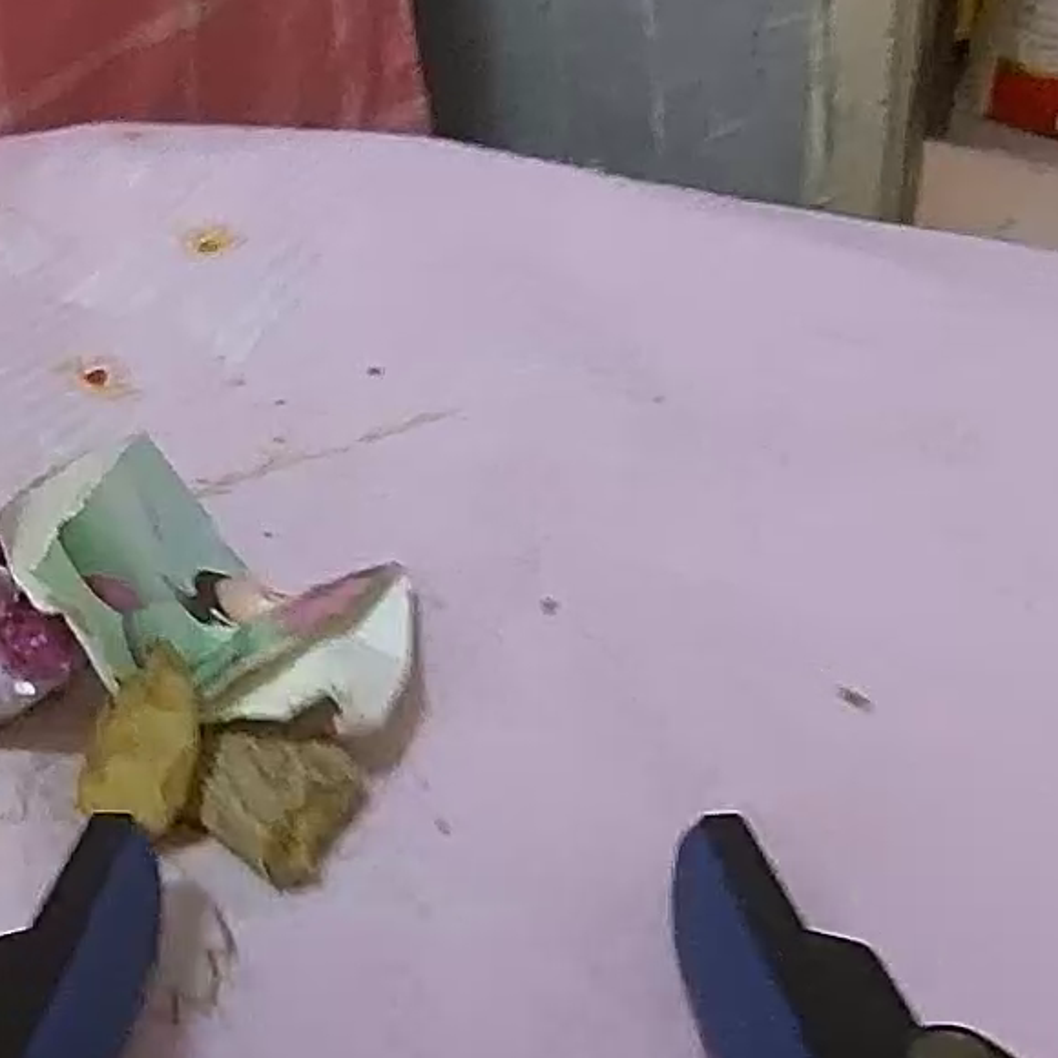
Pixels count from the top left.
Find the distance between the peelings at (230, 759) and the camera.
5.4 inches.
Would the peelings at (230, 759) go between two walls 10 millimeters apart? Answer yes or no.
No.
